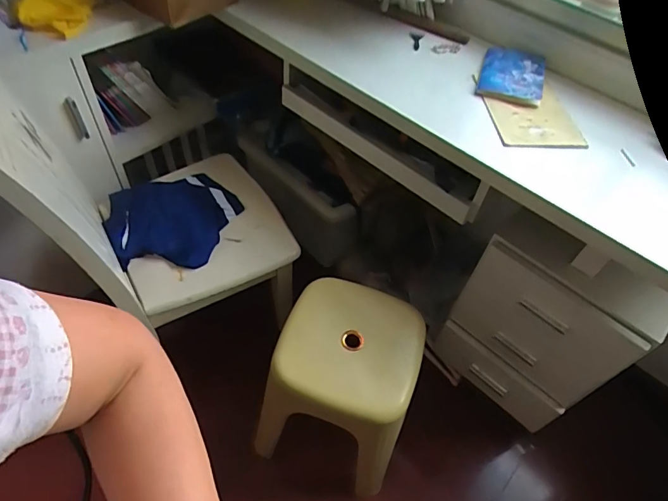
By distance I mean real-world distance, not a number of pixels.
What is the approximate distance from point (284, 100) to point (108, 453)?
3.366ft

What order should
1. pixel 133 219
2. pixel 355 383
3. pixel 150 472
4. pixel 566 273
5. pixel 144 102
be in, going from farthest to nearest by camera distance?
pixel 144 102
pixel 133 219
pixel 566 273
pixel 355 383
pixel 150 472

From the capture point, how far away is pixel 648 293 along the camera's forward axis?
0.920 meters

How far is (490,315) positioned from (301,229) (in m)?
0.657

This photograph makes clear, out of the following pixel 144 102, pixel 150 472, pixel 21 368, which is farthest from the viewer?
pixel 144 102

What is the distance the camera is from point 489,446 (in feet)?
4.499

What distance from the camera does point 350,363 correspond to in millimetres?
931

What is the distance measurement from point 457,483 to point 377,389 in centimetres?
67.2

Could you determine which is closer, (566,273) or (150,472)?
(150,472)

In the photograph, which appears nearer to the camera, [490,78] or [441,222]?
[490,78]

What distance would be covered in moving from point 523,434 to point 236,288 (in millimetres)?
989

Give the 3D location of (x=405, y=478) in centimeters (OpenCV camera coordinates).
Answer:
(20.9, 67.0, 132.7)

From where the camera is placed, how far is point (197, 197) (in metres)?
1.197

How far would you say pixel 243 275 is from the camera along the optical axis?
3.496 ft

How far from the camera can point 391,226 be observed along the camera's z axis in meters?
1.444

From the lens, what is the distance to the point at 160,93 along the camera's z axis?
1.389m

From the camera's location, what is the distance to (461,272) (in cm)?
145.0

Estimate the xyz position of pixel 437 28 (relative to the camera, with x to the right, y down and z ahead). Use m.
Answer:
(0.266, -0.571, 1.163)

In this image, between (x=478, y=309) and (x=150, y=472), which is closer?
(x=150, y=472)

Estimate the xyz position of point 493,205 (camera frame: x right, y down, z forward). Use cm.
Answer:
(46.3, -12.9, 130.9)

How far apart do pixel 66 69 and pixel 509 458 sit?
158.7 cm

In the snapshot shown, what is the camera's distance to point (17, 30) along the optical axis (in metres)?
0.980

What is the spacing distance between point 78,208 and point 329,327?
595 millimetres
